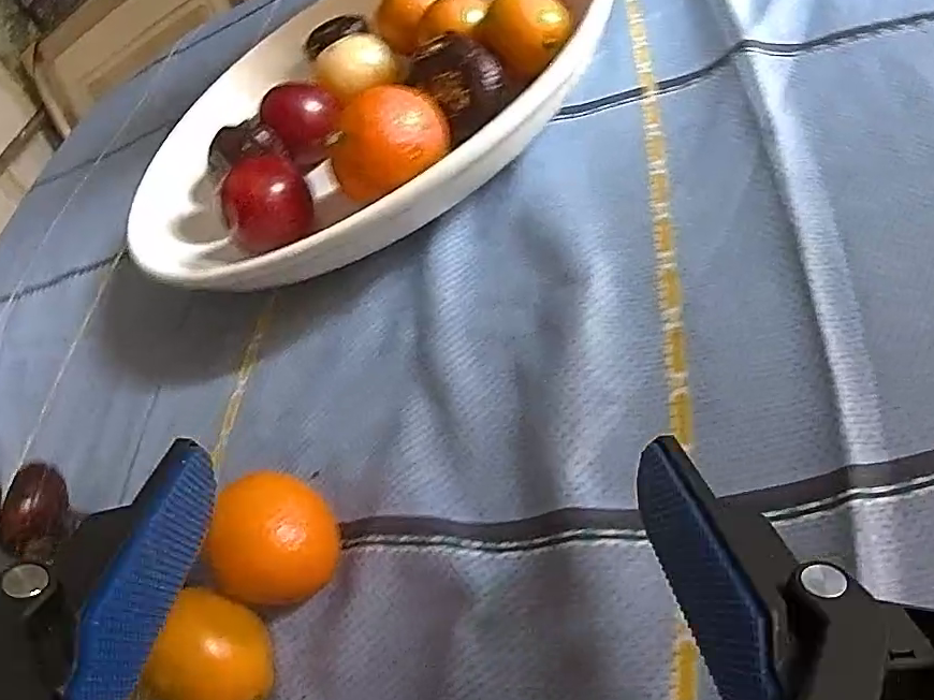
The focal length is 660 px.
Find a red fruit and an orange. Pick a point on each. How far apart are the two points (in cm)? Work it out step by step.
Red fruit: at (265, 207), depth ≈ 24.3 cm
Orange: at (272, 547), depth ≈ 15.1 cm
Offset in the image plane ≈ 9.5 cm
Depth offset = 24.3 - 15.1 = 9.2 cm
Total distance = √(offset in the image plane² + depth offset²) = √(9.5² + 9.2²) = 13.2 cm
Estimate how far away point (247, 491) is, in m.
0.161
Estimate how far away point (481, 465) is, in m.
0.170
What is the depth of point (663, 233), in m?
0.190
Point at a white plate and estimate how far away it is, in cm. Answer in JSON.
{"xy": [176, 236], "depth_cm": 30.5}
